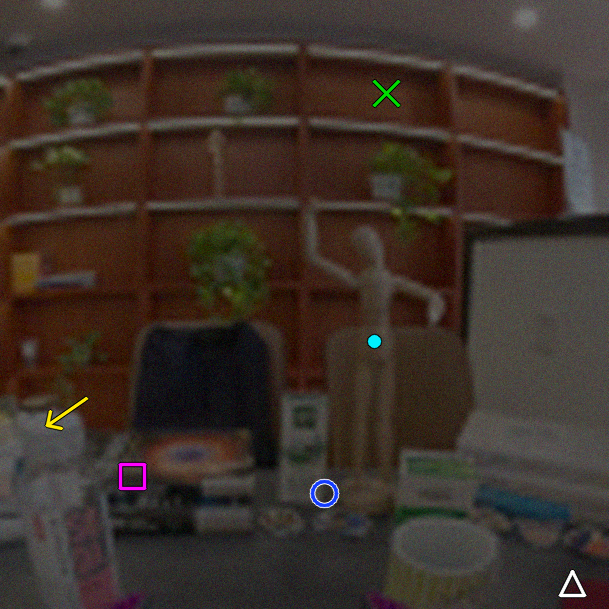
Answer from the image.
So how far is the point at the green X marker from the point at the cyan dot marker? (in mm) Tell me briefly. Looks like 2439 millimetres.
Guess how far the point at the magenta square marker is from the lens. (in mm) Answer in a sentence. It's roughly 516 millimetres from the lens.
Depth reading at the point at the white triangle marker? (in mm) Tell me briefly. 376 millimetres, roughly.
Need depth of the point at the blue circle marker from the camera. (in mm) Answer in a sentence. That's 591 millimetres.
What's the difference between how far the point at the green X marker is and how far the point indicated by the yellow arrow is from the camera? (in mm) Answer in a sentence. I'd say 2364 millimetres.
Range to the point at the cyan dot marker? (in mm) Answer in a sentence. The camera is 549 millimetres from the point at the cyan dot marker.
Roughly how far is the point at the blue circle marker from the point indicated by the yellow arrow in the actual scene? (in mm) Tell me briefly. Around 431 millimetres, point to point.
